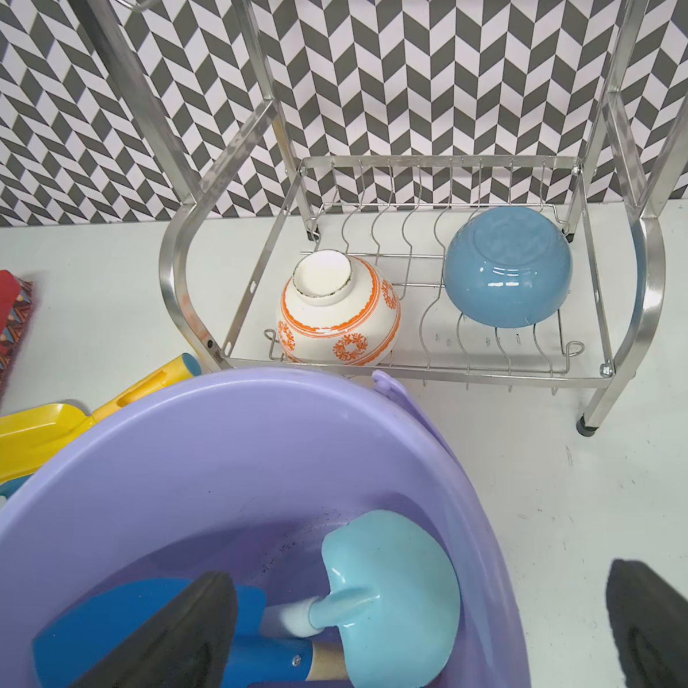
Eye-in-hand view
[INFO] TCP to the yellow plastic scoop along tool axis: 22.1cm
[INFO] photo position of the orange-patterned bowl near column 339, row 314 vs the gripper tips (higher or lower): higher
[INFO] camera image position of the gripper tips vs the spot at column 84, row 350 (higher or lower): lower
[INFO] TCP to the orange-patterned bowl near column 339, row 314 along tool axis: 21.6cm
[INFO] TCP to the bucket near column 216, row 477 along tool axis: 9.4cm
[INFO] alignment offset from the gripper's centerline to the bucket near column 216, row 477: 9.9cm left, 5.5cm down
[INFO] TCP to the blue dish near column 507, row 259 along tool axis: 24.9cm
